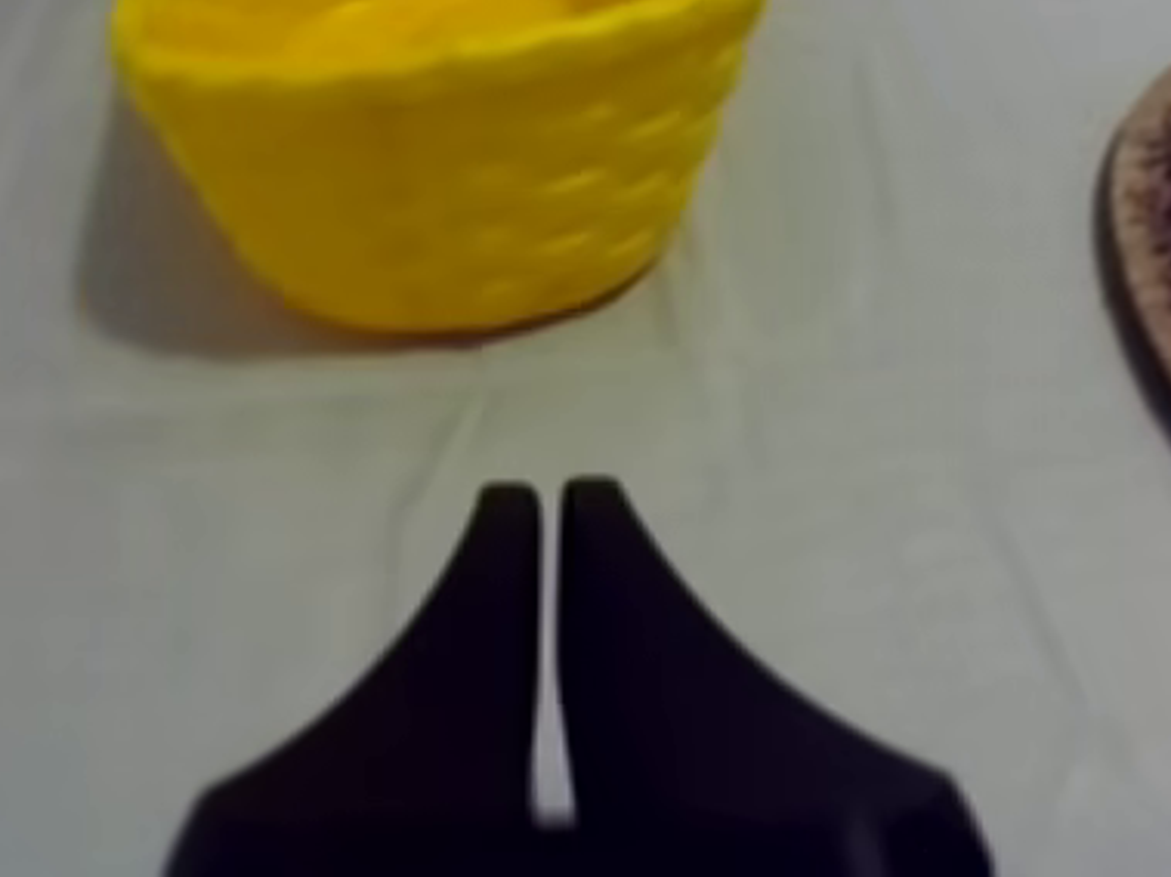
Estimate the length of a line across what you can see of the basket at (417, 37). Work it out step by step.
Actual span ≈ 17.7 cm
Opposite edges: (115, 37), (743, 37)
Span in pixels = 743 - 115 = 628 px
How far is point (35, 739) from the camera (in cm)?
29.2
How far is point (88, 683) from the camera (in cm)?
30.4
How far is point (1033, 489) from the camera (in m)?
0.33
